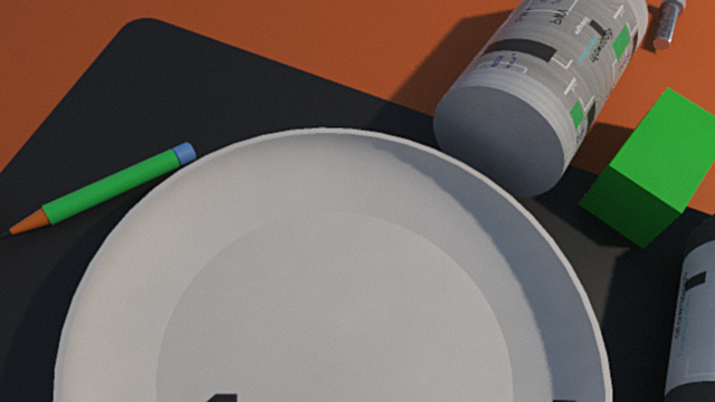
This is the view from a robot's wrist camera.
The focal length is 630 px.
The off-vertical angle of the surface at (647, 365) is 90°.
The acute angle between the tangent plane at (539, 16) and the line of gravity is 62°.
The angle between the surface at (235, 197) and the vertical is 62°.
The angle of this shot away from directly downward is 33°.
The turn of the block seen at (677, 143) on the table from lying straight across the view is 51°.
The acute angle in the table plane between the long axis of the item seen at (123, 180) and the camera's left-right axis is 36°.
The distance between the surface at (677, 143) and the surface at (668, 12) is 13.9 cm.
